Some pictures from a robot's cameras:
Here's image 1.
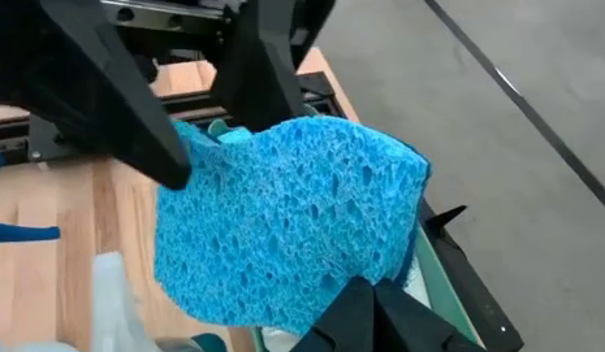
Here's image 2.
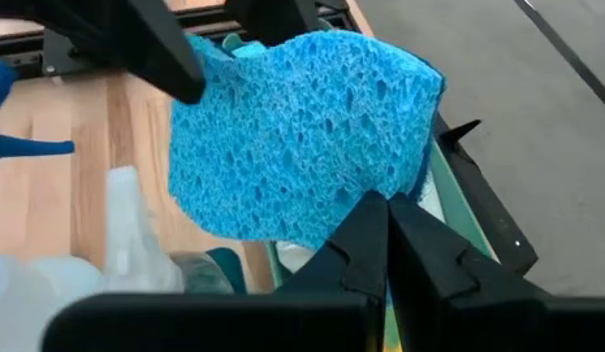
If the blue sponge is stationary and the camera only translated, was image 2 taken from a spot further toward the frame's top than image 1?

no

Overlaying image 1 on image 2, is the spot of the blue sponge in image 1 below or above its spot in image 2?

below

